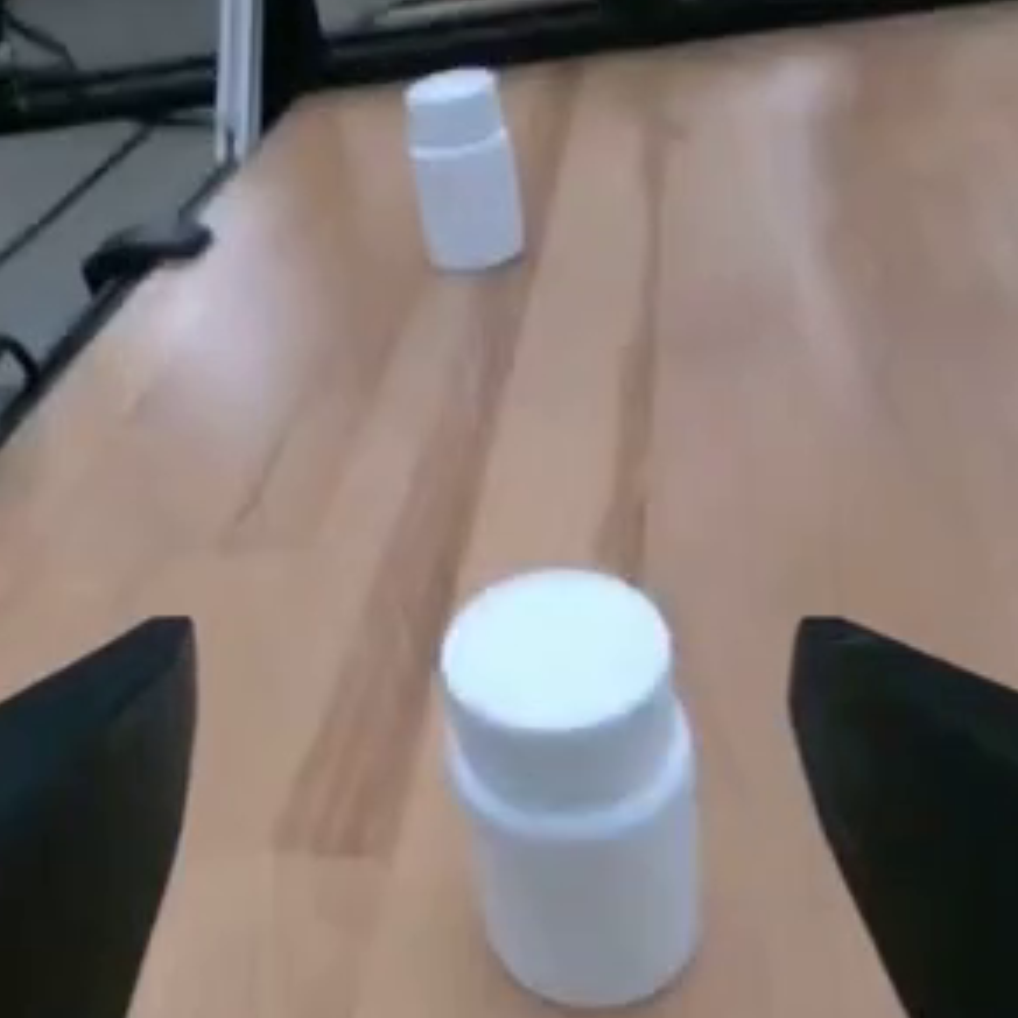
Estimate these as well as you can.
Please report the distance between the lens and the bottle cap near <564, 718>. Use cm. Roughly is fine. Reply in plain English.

The picture puts the bottle cap near <564, 718> at a depth of 17 cm.

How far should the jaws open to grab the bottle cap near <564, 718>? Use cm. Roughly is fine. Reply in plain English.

From the image, the width of the bottle cap near <564, 718> is estimated at 3 cm.

